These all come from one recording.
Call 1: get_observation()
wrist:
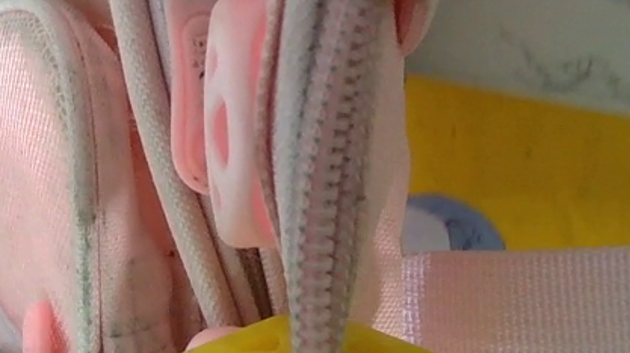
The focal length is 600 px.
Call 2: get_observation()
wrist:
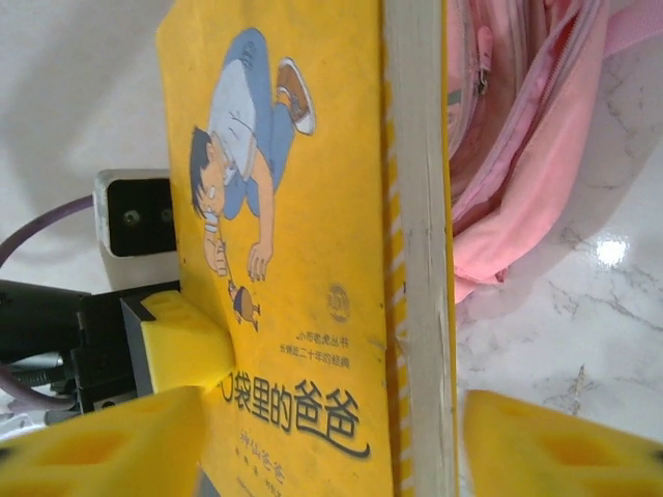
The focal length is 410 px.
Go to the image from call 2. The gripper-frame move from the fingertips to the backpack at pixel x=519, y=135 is 0.112 m right, 0.033 m up and 0.186 m forward.
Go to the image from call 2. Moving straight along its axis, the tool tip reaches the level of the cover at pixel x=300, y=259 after 0.030 m.
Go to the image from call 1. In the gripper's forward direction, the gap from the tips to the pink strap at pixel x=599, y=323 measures 0.020 m.
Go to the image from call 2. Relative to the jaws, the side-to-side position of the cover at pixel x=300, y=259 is 0.009 m left.
